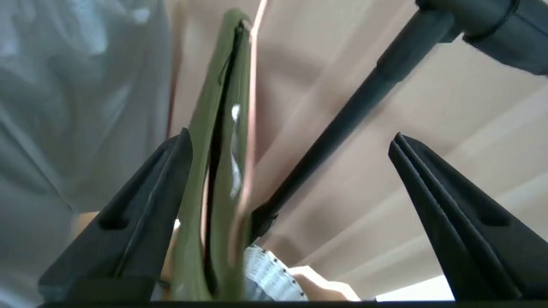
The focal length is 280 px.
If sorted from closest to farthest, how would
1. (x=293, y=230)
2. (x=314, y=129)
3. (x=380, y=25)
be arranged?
(x=380, y=25) → (x=314, y=129) → (x=293, y=230)

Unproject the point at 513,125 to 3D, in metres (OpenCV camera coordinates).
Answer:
(0.474, -0.063, 0.548)

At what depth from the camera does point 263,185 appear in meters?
0.89

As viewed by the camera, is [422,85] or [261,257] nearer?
[422,85]

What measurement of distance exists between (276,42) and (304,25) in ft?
0.19

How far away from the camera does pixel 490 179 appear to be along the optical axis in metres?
0.64

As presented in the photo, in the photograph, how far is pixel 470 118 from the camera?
0.57 metres

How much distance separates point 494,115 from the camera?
0.55m

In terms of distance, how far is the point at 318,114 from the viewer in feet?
2.04

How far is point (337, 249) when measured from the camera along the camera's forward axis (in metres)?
1.03

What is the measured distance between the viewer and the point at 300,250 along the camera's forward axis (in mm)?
1117

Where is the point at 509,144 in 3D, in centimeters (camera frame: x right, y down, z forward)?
(48.8, -2.7, 57.2)

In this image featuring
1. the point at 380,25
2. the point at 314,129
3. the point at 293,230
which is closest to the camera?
the point at 380,25

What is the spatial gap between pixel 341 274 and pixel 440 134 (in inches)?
30.21

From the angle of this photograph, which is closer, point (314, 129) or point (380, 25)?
point (380, 25)

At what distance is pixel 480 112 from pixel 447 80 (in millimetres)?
109

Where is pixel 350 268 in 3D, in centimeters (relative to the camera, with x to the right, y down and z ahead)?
(30.6, 43.8, 110.1)

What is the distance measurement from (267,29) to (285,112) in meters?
0.20

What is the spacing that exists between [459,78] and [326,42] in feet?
0.86

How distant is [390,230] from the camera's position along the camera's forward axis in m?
0.87

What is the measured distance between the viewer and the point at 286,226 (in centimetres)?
102.4

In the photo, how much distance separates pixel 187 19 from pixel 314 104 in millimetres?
295
